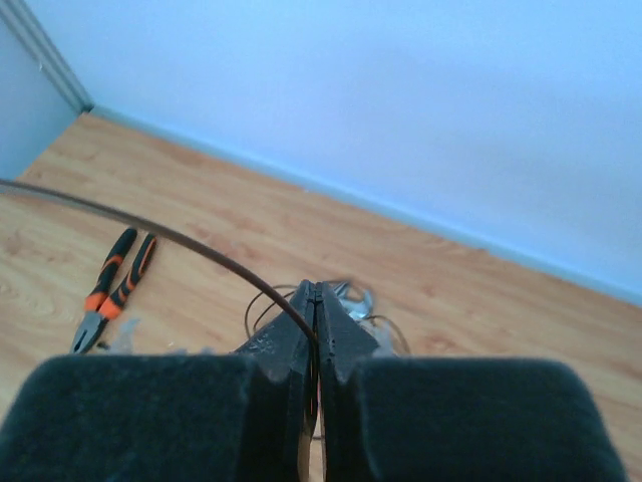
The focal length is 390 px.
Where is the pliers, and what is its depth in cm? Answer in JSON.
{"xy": [103, 306], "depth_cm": 51.8}
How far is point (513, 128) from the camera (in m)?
0.394
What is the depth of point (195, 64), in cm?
53.2
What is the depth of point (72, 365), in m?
0.033
